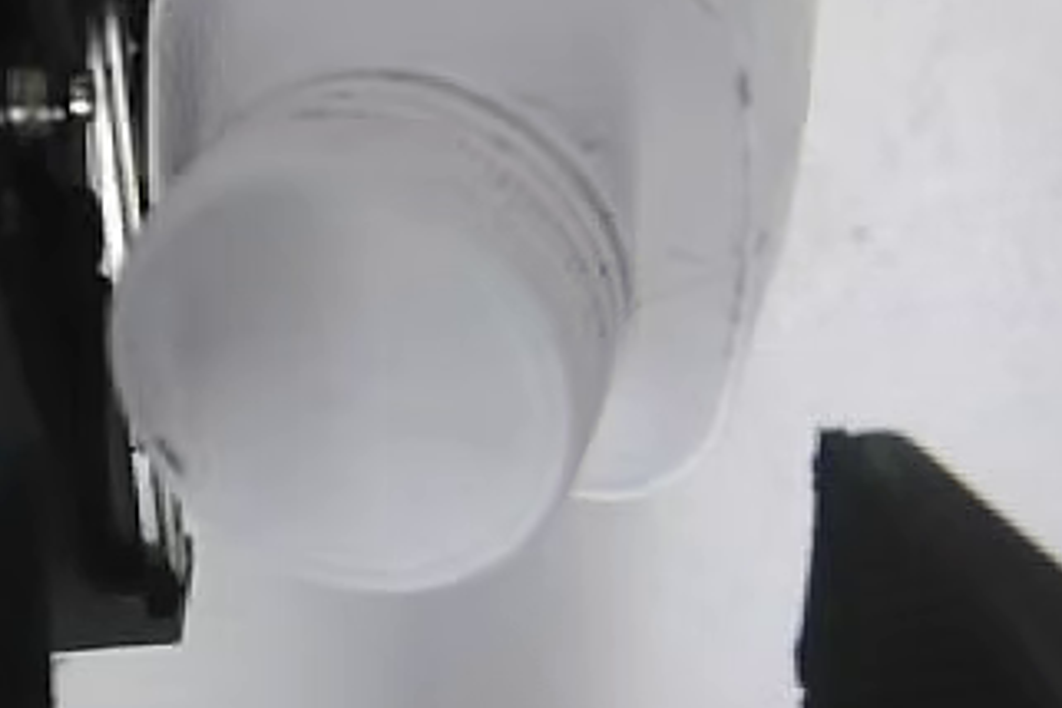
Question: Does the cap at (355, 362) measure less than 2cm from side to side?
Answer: No

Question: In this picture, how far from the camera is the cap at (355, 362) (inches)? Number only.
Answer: 4.7

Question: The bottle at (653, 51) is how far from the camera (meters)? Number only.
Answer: 0.133

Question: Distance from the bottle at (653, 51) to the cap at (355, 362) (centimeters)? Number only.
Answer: 3.7

